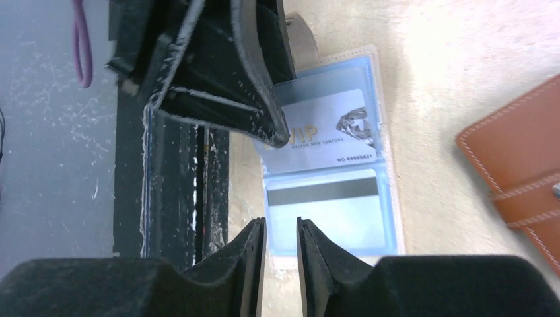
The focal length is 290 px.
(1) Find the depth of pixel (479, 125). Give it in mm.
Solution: 161
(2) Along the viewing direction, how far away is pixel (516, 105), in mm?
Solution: 153
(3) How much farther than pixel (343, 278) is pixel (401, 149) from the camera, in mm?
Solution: 132
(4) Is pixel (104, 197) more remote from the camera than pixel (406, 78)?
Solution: yes
